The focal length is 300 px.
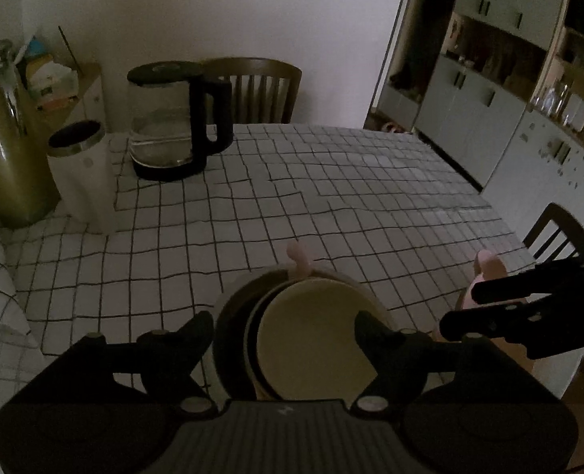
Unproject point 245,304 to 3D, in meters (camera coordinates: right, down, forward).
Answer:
(-0.044, 0.065, 0.282)

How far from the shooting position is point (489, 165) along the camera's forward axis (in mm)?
1934

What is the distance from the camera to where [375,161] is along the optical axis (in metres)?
0.65

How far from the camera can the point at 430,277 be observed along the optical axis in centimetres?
42.1

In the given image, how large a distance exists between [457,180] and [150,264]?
718 millimetres

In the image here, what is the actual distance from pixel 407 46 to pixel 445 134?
3.737 feet

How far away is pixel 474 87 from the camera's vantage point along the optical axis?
1879 millimetres

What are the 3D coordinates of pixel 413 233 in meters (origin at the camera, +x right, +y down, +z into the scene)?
(0.208, -0.006, 0.486)

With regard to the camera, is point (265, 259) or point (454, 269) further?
point (454, 269)

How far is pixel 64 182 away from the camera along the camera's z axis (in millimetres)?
302

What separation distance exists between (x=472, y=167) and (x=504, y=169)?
327mm

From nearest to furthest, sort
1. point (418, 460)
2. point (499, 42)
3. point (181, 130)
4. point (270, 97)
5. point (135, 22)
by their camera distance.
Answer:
point (418, 460), point (181, 130), point (135, 22), point (270, 97), point (499, 42)

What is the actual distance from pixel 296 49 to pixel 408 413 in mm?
1356

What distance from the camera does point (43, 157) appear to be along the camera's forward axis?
0.32 meters

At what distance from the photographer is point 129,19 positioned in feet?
2.56

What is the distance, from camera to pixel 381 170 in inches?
24.43

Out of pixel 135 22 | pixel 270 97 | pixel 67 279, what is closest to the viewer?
pixel 67 279

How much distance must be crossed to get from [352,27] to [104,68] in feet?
3.50

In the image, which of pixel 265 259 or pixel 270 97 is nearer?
pixel 265 259

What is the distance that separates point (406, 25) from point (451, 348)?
134.04 inches

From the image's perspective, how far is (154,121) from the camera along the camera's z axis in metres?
0.40

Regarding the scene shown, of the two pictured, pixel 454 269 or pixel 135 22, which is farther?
pixel 135 22

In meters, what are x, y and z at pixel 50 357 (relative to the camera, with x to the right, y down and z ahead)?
(-0.260, 0.128, 0.226)
